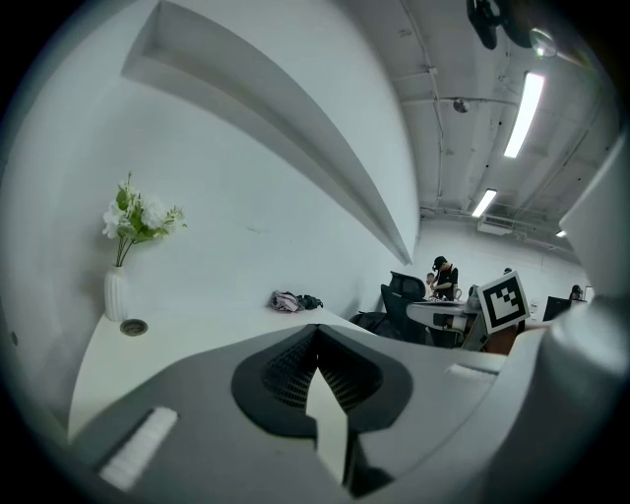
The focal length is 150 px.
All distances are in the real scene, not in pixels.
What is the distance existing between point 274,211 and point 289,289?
341 mm

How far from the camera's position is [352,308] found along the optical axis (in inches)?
48.45

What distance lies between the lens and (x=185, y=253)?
327mm

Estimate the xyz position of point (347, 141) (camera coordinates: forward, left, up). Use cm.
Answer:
(50.2, -13.5, 43.7)

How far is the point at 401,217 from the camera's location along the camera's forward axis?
4.635 ft

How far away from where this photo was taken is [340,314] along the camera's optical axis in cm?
105.7

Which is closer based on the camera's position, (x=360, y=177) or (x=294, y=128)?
(x=294, y=128)

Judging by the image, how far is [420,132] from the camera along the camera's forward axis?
1536 millimetres

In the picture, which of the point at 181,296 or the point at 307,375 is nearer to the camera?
the point at 307,375

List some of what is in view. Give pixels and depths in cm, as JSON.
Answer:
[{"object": "umbrella", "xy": [293, 302], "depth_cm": 56.7}]

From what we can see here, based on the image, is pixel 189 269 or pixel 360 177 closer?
pixel 189 269

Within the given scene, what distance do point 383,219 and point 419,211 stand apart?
3415 mm

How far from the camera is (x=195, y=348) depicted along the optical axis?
23.0cm

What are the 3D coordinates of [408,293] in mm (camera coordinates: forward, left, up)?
(940, -675, -306)

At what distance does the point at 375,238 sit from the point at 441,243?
11.765 feet

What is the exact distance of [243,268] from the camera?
0.47m

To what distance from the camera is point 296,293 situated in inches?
26.59

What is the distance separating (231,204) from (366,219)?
3.237 feet
